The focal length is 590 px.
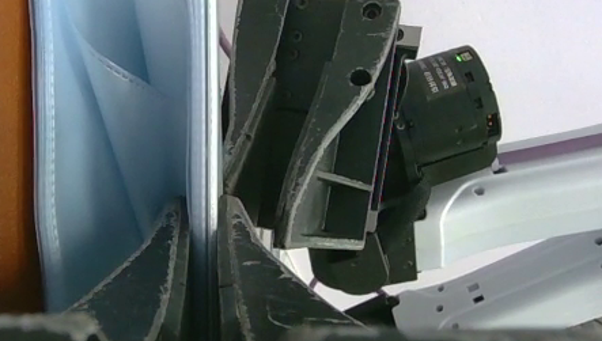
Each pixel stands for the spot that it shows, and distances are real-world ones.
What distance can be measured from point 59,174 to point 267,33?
130 millimetres

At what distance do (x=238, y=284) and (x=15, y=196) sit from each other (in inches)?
2.14

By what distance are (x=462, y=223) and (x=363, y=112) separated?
16.2 cm

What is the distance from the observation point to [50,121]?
118 mm

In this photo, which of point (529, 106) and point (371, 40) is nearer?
point (371, 40)

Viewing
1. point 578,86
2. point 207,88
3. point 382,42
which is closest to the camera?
point 207,88

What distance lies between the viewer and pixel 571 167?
1.207ft

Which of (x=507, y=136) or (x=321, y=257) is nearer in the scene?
(x=321, y=257)

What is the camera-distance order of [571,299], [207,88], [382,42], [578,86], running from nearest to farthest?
[207,88], [382,42], [571,299], [578,86]

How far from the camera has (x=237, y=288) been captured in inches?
3.50

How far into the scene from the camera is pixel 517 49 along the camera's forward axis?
0.72 metres

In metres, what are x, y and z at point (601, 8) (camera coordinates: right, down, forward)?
(0.331, -0.182, 0.700)

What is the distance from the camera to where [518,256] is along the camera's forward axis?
466mm

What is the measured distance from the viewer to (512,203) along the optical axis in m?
0.37

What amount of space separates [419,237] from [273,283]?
28.6cm

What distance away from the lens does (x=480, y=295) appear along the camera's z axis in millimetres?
458

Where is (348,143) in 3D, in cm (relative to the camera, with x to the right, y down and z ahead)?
(1.8, -1.1, 23.4)

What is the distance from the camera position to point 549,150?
14.93 inches

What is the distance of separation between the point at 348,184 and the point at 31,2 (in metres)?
0.14

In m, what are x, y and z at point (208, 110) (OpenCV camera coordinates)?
(-0.020, -0.013, 0.122)

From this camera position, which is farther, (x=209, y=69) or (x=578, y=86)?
(x=578, y=86)

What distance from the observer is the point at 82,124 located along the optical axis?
126mm
